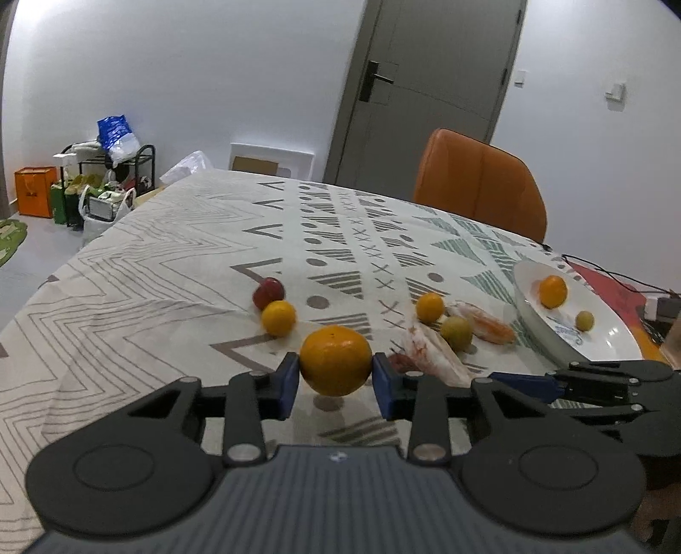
Question: How far is pixel column 106, row 338 away from pixel column 487, row 242 (inches)?
Answer: 19.7 inches

Question: Next, the distance between pixel column 173, row 240 and pixel column 442, row 72. [inches]
Answer: 66.6 inches

Question: Camera-to-pixel column 442, row 72 range (inches)?
Answer: 53.2 inches

